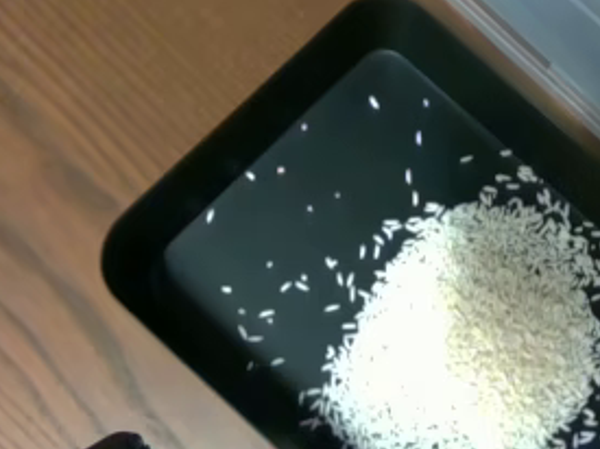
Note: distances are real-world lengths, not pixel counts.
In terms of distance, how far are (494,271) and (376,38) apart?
13.2 cm

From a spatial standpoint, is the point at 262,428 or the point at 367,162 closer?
the point at 262,428

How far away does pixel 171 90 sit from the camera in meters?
0.371

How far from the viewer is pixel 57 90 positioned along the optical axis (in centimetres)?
37.5

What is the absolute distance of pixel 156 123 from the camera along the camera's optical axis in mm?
368

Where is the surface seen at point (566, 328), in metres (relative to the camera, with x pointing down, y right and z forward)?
(0.050, 0.128, 0.326)

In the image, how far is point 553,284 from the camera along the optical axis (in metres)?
0.331

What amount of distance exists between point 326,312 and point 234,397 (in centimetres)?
5.5

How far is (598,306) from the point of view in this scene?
0.327 m

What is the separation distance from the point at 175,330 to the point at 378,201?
111 millimetres

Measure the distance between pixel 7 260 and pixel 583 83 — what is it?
0.288 meters

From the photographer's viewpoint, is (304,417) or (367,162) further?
(367,162)

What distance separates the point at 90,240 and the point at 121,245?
0.060 ft

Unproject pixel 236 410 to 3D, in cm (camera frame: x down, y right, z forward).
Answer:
(8.4, -2.7, 33.1)

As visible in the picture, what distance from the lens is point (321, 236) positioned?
0.346 meters

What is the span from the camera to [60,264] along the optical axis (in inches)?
14.02

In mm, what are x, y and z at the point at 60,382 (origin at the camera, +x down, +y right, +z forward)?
(70, -104, 344)

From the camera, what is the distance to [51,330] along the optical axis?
1.147 ft

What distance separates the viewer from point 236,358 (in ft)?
1.106

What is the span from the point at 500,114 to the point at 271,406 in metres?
0.178

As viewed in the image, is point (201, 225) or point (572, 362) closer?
point (572, 362)
